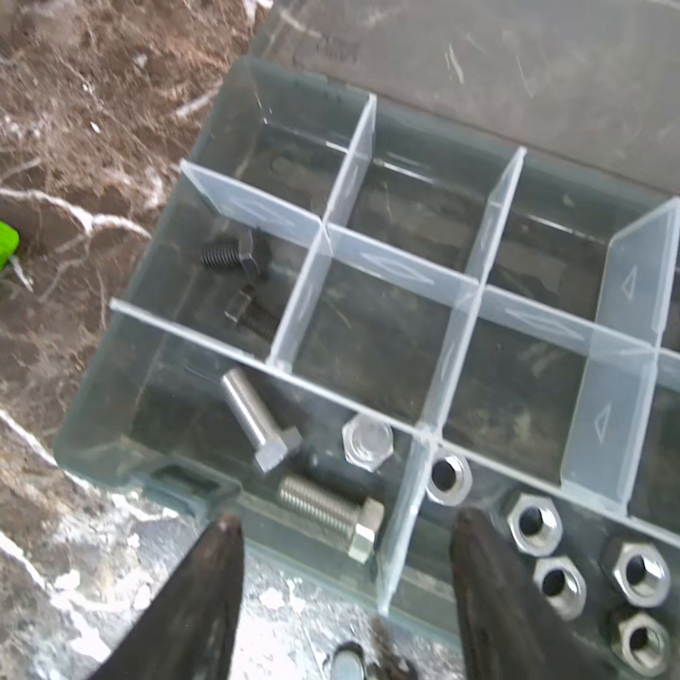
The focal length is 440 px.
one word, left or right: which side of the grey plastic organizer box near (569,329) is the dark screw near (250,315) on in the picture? left
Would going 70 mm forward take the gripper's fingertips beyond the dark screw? No
